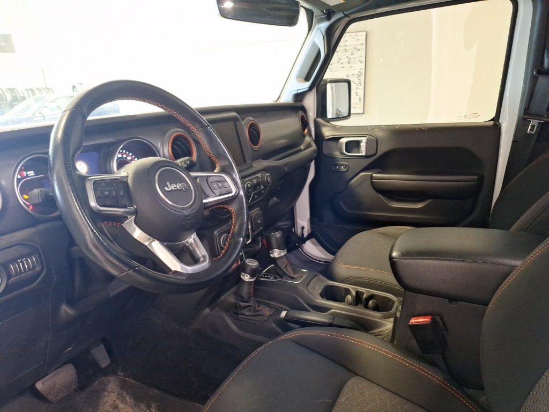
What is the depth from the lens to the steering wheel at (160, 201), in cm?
64.5
